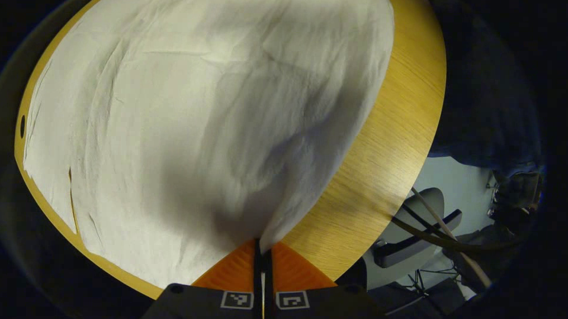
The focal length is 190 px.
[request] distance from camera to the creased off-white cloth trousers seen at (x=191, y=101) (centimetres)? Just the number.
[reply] 10
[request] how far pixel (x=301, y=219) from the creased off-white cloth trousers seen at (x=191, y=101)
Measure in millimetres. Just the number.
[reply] 110
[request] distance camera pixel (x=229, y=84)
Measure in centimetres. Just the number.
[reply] 10
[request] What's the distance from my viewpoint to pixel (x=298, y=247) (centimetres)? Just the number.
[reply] 13
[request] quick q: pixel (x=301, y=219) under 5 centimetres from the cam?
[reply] no
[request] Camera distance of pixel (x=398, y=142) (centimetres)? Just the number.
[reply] 12
